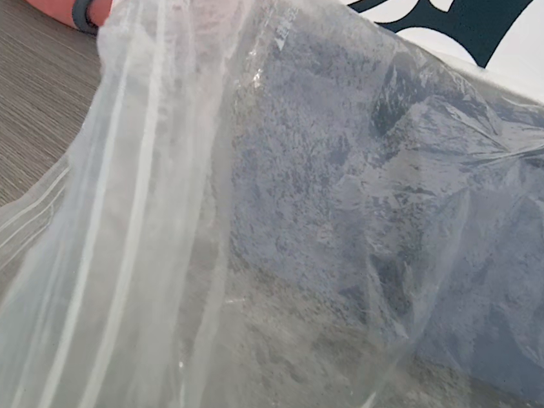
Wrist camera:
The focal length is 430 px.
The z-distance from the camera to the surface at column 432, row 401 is 25.0cm.
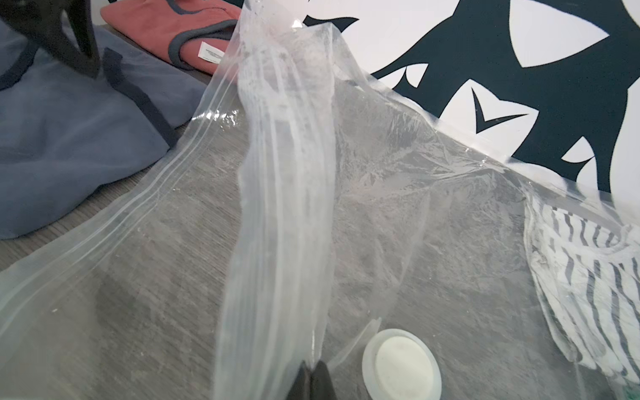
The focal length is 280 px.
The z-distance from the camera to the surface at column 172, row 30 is 40.1cm.
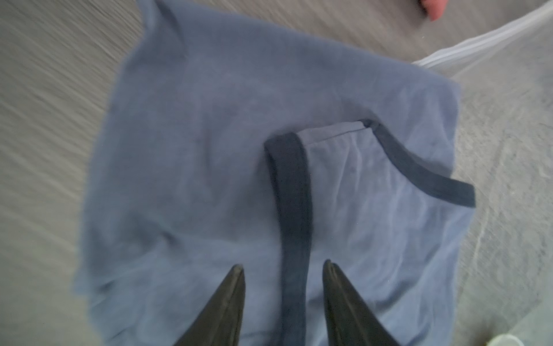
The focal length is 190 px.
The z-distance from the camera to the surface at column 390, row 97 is 15.6cm.
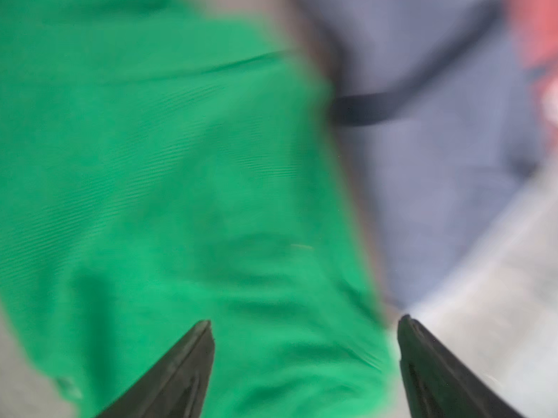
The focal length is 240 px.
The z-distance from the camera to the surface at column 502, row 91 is 17.7cm.
